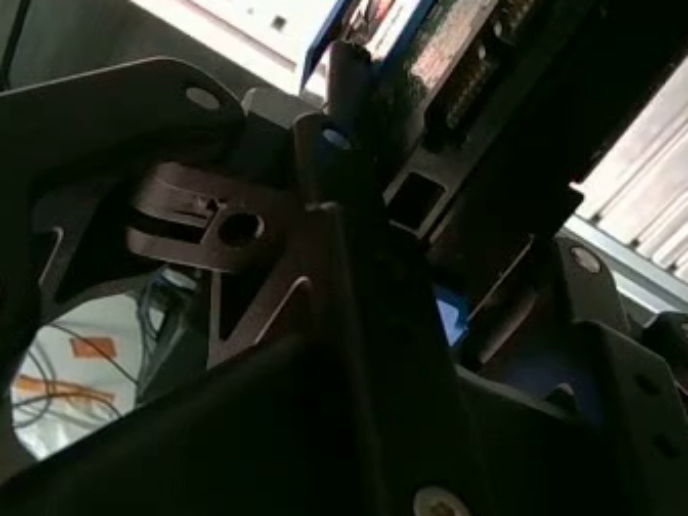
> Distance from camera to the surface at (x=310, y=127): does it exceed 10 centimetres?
Yes.
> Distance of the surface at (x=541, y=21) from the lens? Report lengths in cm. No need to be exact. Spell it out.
Eleven centimetres.
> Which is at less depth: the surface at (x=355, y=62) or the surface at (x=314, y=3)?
The surface at (x=355, y=62).
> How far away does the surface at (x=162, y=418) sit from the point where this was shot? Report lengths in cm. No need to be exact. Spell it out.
Seven centimetres.
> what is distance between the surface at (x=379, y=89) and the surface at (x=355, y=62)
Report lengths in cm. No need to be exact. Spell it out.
One centimetre.
